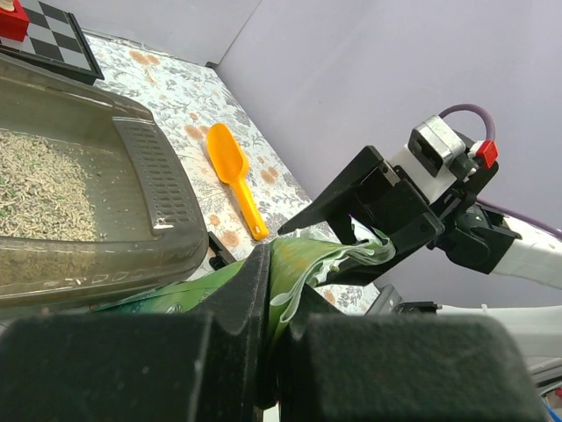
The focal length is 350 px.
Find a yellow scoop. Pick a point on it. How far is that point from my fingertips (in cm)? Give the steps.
Where the fingertips would meet: pixel (270, 256), depth ≈ 14.9 cm
Yellow scoop: pixel (229, 160), depth ≈ 61.4 cm
Ahead = object depth − fingertip depth = 61.4 − 14.9 = 46.5 cm
Right of the fingertips ≈ -7.8 cm
Down from the fingertips ≈ -11.3 cm
Straight-line distance = √(ahead² + right² + down²) = √(46.5² + (-7.8)² + (-11.3)²) = 48.5 cm
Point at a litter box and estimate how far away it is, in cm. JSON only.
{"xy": [153, 242], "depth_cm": 31.6}
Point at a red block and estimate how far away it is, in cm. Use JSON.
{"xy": [14, 22], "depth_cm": 42.0}
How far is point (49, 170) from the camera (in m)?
0.376
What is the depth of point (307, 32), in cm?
81.5
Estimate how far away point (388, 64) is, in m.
0.736
